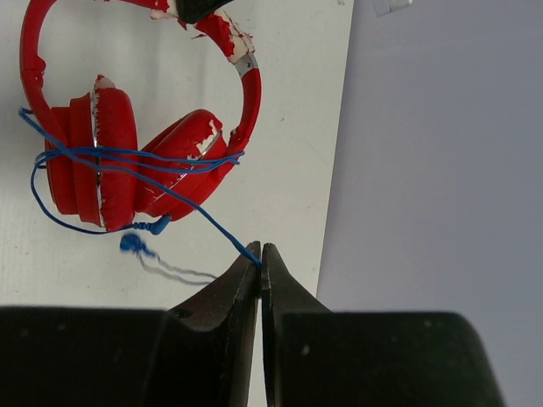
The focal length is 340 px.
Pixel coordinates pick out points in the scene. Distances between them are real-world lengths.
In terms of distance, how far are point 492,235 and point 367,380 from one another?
0.575m

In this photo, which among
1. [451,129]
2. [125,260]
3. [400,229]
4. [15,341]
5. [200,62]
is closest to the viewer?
[15,341]

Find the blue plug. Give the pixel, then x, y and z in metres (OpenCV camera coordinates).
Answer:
(130, 245), at (-0.159, 0.047, 0.384)

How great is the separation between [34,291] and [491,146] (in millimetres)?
605

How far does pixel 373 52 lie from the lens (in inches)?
24.74

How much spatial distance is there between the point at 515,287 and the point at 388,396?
580 mm

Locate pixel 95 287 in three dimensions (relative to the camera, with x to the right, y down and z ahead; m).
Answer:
(-0.187, 0.089, 0.362)

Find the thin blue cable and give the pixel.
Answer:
(211, 220)

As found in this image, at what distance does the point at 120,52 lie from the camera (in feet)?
1.142

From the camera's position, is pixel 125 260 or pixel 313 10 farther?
pixel 313 10

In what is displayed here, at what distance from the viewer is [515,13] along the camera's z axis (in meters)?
0.486

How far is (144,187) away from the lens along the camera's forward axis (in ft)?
0.681

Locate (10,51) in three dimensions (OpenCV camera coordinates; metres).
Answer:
(-0.215, -0.125, 0.283)

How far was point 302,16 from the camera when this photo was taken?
0.546 metres

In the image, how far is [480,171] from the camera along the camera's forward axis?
514mm

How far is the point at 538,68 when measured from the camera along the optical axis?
0.469m

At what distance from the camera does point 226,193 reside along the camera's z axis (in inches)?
18.93

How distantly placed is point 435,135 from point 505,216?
163 millimetres

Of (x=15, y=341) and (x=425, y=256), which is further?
(x=425, y=256)
